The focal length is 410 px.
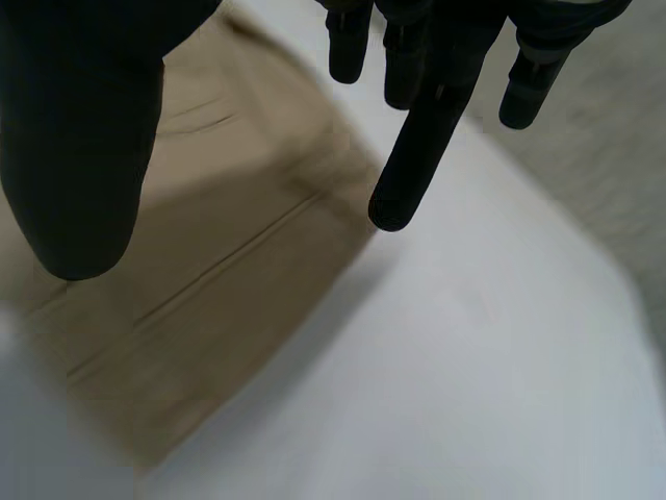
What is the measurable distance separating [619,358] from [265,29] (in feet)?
1.530

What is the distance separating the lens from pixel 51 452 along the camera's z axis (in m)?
0.123

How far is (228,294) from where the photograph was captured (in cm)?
18.1

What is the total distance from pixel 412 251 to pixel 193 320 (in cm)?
17.5

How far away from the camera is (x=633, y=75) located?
1.689ft

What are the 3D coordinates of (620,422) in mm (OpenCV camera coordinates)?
(233, 140, 324)

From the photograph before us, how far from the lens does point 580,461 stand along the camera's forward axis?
0.864 ft

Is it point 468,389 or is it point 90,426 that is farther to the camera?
point 468,389

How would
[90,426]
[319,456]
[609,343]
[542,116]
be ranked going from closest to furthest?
[90,426], [319,456], [609,343], [542,116]

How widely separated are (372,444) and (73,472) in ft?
0.387

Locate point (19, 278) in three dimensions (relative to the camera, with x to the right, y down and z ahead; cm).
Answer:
(-11.1, 1.1, 14.6)

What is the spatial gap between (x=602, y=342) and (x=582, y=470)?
17.9 centimetres

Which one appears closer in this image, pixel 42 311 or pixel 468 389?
pixel 42 311

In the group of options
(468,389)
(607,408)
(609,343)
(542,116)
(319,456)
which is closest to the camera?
(319,456)

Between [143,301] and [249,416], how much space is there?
0.204 ft

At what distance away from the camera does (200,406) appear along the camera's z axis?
155 millimetres

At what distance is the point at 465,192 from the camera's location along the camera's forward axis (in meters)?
0.423

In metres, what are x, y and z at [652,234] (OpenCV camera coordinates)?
(0.460, -0.017, 0.577)

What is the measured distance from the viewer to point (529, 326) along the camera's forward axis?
1.085 ft

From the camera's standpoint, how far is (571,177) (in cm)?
59.5

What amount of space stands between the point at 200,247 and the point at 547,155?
0.579 meters

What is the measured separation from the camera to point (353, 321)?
22.5cm

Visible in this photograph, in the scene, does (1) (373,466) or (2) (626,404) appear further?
(2) (626,404)
